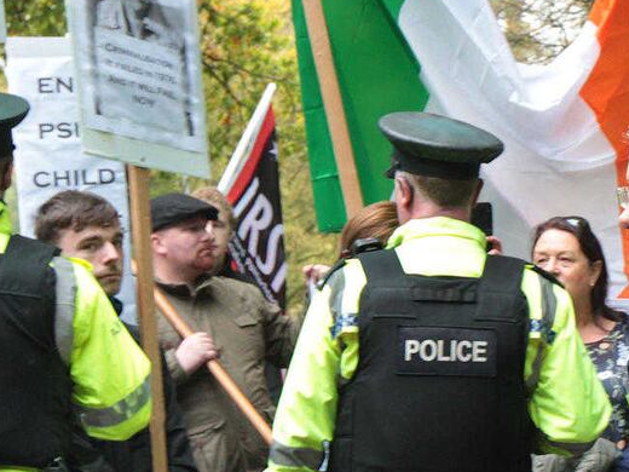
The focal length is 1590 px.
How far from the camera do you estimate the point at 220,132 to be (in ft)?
59.0

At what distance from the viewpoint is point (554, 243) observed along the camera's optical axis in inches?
240

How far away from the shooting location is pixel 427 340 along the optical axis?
4418 millimetres

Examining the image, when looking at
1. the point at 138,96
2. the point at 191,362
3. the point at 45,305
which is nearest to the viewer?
the point at 45,305

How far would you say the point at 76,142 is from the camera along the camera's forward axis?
6680 mm

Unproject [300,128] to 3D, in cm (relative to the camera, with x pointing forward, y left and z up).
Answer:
(1883, 16, 127)

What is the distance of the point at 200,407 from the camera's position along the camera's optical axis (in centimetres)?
617

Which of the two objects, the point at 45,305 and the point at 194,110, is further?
the point at 194,110

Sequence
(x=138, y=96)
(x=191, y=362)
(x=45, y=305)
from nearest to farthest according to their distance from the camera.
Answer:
(x=45, y=305) → (x=138, y=96) → (x=191, y=362)

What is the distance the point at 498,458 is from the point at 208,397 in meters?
1.97

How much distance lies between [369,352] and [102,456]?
94cm

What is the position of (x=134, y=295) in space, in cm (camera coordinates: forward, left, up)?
(655, 74, -25)

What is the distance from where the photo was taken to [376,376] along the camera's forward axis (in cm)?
442

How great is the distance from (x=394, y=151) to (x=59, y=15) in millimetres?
11172

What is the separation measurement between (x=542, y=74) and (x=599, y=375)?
197 centimetres

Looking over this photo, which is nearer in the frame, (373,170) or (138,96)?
(138,96)

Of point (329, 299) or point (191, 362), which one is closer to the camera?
point (329, 299)

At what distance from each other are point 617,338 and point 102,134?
6.91 ft

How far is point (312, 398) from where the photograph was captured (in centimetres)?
442

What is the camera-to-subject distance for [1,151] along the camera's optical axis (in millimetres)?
4516

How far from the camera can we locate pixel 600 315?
5992 millimetres

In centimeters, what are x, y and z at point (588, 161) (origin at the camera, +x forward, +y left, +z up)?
(707, -122, 33)

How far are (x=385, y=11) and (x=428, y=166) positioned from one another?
102 inches
